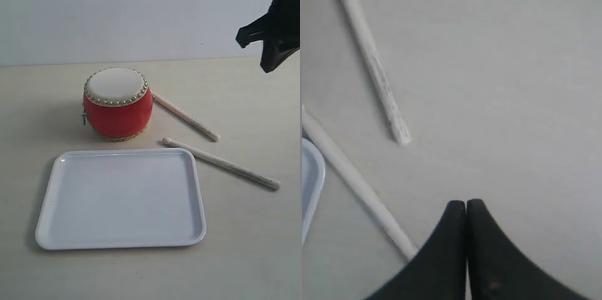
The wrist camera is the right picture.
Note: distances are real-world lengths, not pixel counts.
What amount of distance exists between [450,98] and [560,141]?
0.348ft

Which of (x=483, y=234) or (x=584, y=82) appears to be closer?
(x=483, y=234)

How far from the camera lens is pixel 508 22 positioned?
26.7cm

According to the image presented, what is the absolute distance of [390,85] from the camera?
0.276 meters

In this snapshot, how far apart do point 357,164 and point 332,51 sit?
0.338 ft

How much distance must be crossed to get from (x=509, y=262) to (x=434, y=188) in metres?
0.212

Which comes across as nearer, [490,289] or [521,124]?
[490,289]

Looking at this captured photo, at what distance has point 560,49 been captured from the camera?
268 millimetres

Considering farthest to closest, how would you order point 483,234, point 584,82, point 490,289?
point 584,82, point 483,234, point 490,289

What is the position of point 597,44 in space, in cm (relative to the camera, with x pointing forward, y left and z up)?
(26.6, -12.8, 9.3)

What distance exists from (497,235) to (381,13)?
9.59 inches

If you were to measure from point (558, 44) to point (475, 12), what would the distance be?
0.257 ft

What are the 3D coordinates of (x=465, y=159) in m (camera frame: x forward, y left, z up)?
(0.282, -0.012, -0.008)

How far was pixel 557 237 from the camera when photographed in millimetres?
287

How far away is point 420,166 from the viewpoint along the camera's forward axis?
28.4 cm

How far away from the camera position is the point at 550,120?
0.275 m

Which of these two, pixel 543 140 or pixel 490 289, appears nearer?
pixel 490 289

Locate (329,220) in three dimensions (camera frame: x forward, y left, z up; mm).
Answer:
(293, 112, -65)

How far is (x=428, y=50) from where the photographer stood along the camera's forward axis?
27.2cm

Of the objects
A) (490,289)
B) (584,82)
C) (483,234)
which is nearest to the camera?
(490,289)

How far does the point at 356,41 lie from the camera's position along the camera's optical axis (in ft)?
0.896

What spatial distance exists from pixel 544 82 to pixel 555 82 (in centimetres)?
1.0

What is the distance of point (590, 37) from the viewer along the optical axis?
26.6 centimetres
